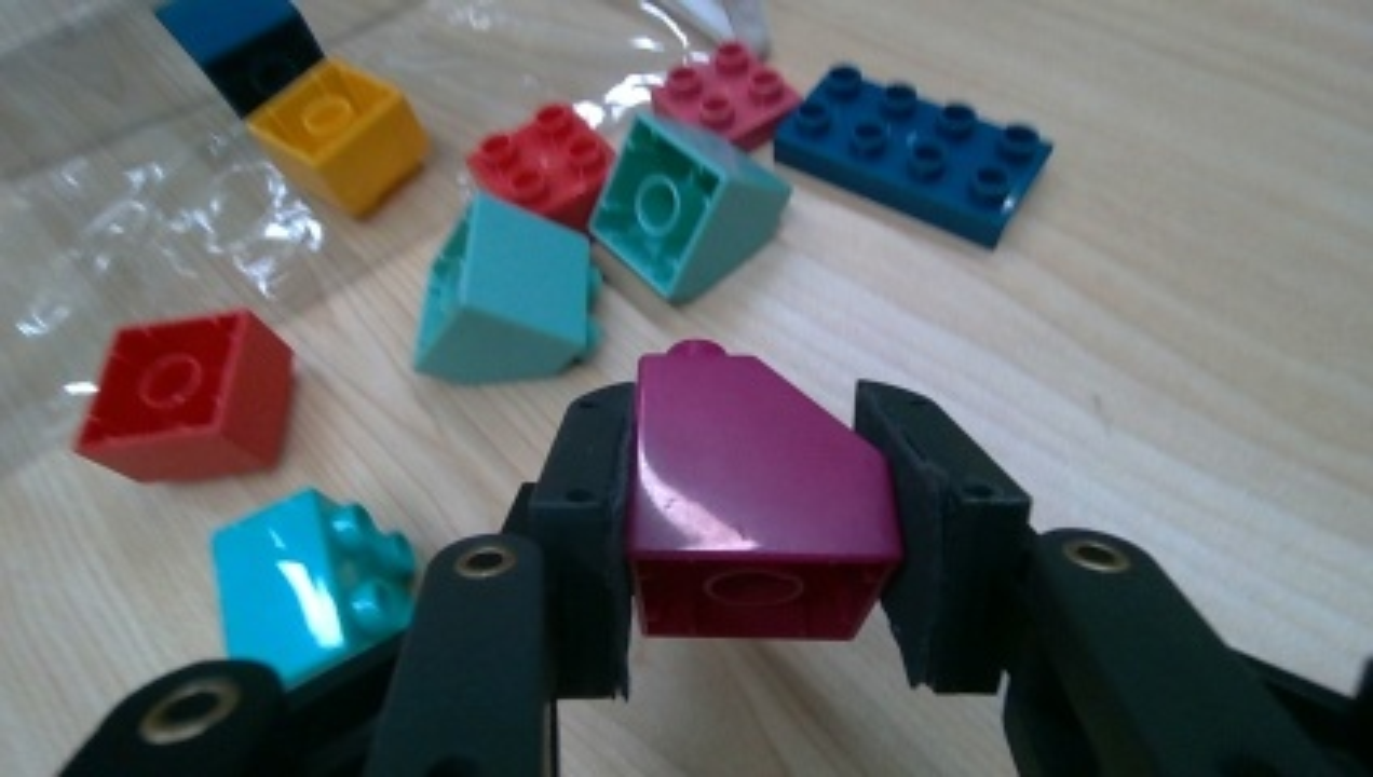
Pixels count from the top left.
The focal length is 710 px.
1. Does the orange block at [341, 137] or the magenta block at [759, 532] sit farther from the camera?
the orange block
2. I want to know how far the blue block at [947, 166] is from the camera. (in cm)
17.3 centimetres
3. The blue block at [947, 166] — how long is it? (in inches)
2.4 inches
